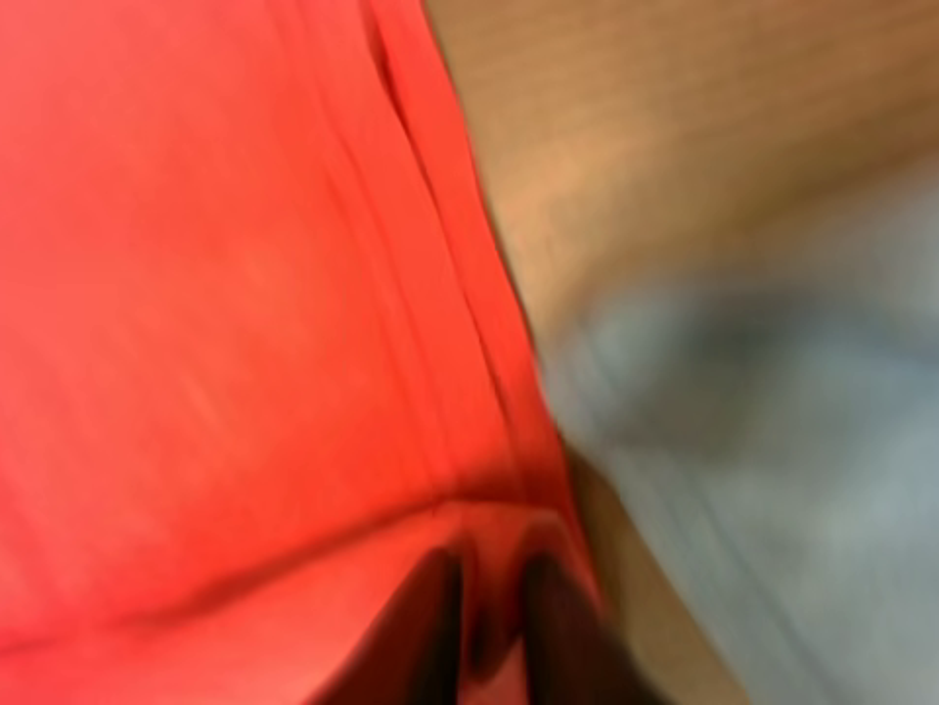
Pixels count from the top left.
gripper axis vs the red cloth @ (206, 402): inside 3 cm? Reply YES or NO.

NO

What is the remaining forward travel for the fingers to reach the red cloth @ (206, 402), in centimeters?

5.2 cm

